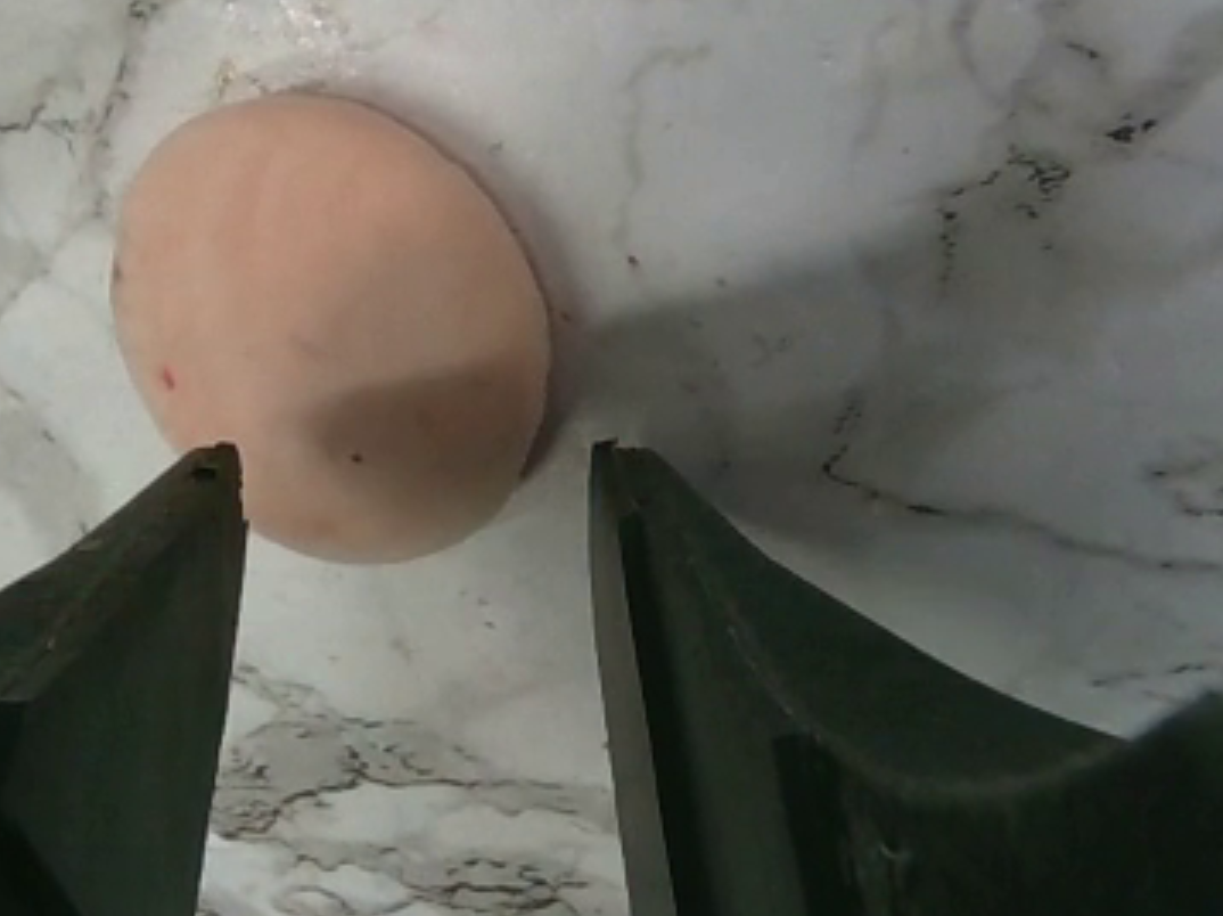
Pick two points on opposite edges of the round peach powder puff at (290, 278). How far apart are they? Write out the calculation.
Physical size ≈ 5.9 cm
Edge pixels: (159, 147), (507, 495)
Size in the image = sqrt((507 - 159)^2 + (495 - 147)^2) = 492 px
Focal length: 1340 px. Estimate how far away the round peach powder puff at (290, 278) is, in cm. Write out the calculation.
Distance from the camera = focal length * physical size / size in the image = 1340 * 5.9 / 492 = 16.1 cm
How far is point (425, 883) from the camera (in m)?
0.200
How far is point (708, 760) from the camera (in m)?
0.085
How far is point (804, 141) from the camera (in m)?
0.132
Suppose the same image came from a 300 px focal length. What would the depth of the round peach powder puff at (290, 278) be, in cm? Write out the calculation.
Distance from the camera = focal length * physical size / size in the image = 300 * 5.9 / 492 = 3.6 cm
